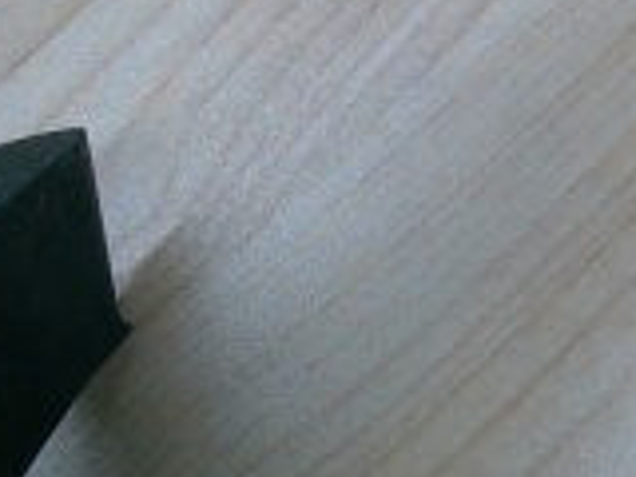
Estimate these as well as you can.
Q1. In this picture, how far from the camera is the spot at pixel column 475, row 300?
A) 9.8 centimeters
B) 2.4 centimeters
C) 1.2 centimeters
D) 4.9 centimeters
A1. A) 9.8 centimeters

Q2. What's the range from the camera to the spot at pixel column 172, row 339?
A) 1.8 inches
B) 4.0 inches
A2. B) 4.0 inches

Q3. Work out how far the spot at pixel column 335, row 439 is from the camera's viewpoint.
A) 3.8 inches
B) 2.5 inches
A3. A) 3.8 inches

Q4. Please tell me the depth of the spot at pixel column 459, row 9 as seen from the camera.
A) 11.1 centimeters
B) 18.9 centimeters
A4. A) 11.1 centimeters

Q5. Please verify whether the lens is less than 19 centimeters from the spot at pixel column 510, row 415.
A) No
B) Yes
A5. B) Yes

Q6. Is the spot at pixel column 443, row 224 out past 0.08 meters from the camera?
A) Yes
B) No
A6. A) Yes

